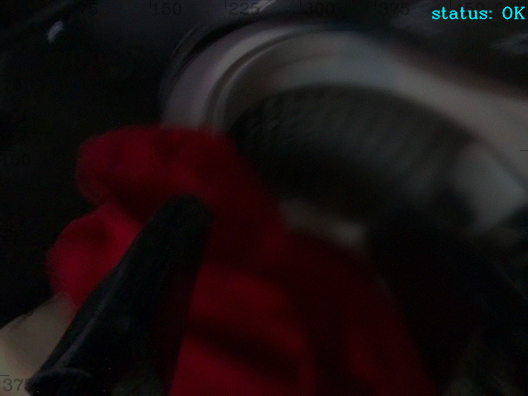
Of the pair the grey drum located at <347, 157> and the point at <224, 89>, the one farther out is the grey drum located at <347, 157>.
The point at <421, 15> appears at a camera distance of 11 inches.
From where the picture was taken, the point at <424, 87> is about 13 inches away.
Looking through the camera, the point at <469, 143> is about 15 inches away.
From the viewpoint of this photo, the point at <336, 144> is 20 inches away.
